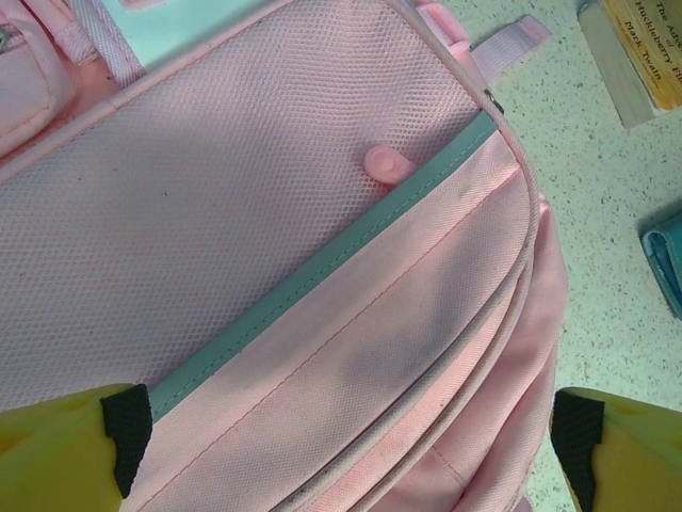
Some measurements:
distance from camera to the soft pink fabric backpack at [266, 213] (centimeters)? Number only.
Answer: 15.3
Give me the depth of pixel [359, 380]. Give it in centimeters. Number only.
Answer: 15.1
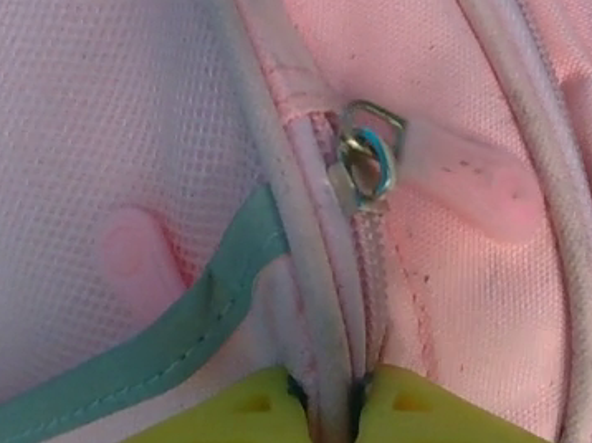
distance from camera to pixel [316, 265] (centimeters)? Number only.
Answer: 8.1
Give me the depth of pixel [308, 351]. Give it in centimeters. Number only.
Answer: 8.2
